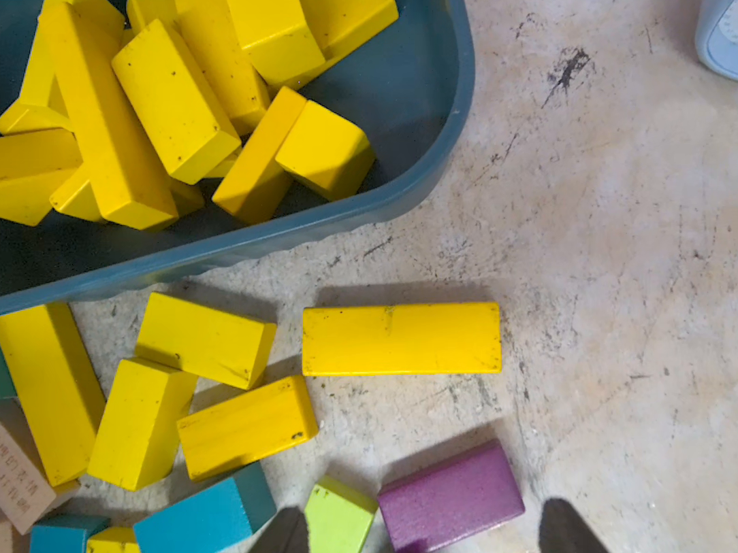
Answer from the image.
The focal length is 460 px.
Would sliding the short yellow wooden brick at [149, 400] a little rightward in the image bring it nearer to the purple block at [453, 500]?
Answer:
yes
If the robot finishes with the short yellow wooden brick at [149, 400] and moves on to the purple block at [453, 500], is its sideways motion in the image to the right or left?
Answer:
right
If a waterline drawn on the image rose steadily from its bottom edge, which of the purple block at [453, 500] or the short yellow wooden brick at [149, 400] would it reach last?
Answer:
the short yellow wooden brick
